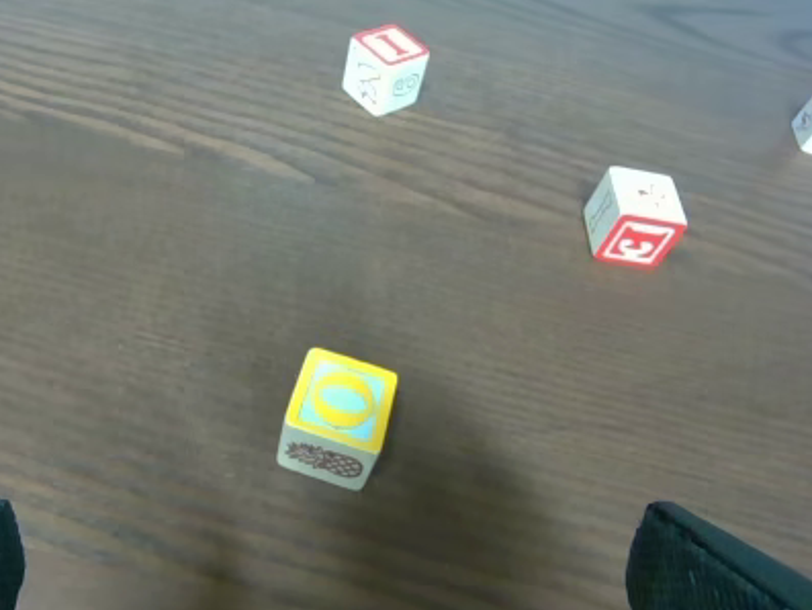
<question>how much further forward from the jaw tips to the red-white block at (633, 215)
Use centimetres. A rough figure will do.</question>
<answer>Around 20 centimetres</answer>
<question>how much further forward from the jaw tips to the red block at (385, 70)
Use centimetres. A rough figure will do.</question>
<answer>Around 27 centimetres</answer>
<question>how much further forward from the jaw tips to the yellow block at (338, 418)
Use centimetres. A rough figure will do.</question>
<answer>Around 9 centimetres</answer>
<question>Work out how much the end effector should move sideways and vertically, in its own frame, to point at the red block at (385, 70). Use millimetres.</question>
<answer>Right by 32 millimetres, then up by 30 millimetres</answer>
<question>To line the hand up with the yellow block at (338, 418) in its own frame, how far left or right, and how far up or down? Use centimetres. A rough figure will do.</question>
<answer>Right by 1 centimetre / down by 5 centimetres</answer>
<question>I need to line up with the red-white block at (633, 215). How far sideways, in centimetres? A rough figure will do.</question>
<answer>Right by 13 centimetres</answer>
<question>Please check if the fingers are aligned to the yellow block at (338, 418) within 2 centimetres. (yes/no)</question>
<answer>No</answer>
